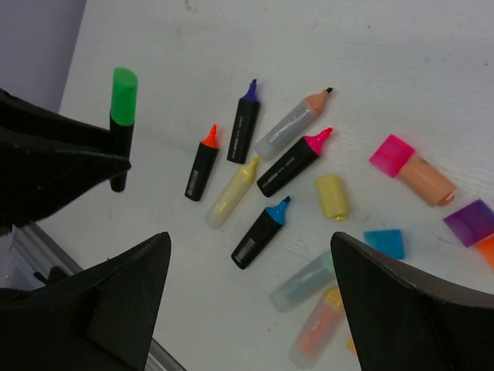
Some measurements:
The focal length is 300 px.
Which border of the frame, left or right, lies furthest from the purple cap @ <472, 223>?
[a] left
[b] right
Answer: a
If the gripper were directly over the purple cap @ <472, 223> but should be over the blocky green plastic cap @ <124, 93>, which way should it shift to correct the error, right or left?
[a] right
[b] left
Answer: b
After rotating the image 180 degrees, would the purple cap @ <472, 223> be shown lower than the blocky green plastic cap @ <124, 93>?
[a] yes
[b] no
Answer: b
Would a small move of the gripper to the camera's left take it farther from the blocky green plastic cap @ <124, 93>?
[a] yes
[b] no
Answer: b
